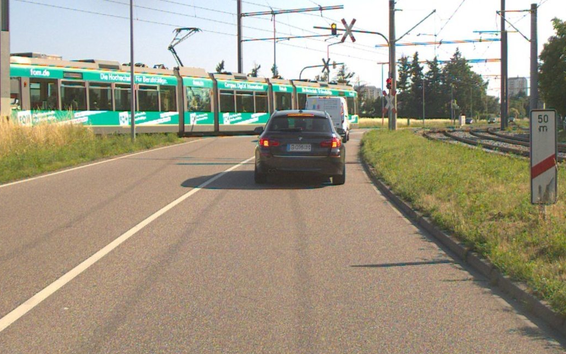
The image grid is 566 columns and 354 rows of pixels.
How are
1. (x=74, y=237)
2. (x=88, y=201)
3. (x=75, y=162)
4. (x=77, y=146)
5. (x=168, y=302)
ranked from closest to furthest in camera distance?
(x=168, y=302) → (x=74, y=237) → (x=88, y=201) → (x=75, y=162) → (x=77, y=146)

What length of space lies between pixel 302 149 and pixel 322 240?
7.05 m

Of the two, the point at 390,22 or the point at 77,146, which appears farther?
the point at 390,22

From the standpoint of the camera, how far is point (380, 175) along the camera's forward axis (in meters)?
18.8

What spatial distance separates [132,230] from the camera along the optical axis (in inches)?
437

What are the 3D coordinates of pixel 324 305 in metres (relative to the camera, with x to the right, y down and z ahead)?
(0.33, 0.97, 7.11)

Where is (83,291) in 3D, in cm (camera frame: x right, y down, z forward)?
(-167, 91, 748)

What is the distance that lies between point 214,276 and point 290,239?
8.30 ft

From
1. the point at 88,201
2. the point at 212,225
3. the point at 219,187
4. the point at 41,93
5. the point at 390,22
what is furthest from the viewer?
the point at 390,22

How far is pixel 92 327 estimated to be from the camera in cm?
618

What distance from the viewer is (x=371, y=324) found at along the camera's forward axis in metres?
6.51

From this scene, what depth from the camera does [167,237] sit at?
10.6 m

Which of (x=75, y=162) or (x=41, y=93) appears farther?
(x=41, y=93)

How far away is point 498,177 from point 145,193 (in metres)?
6.23

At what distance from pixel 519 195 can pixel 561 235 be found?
353 cm

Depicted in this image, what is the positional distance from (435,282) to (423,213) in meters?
4.47

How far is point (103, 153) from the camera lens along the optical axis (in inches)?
1025

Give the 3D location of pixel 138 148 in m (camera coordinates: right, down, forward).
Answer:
(-4.85, -0.92, 29.67)

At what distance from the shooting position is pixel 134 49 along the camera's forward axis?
105 ft

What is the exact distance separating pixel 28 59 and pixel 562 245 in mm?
30229

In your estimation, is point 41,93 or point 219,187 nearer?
point 219,187

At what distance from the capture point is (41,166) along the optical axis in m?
20.8

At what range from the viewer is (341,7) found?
54597 mm
